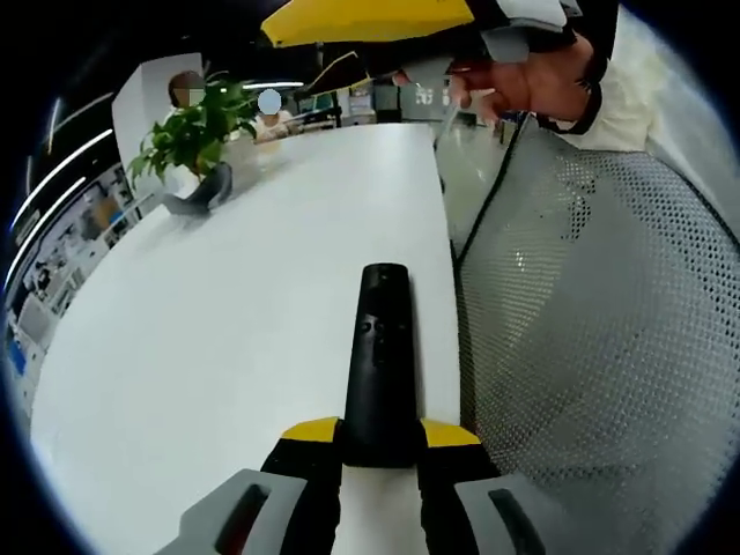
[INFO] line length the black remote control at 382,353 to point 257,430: 9 cm.
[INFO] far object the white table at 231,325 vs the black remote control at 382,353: The white table.
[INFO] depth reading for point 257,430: 12 cm.
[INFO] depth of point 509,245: 17 cm.
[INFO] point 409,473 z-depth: 10 cm.
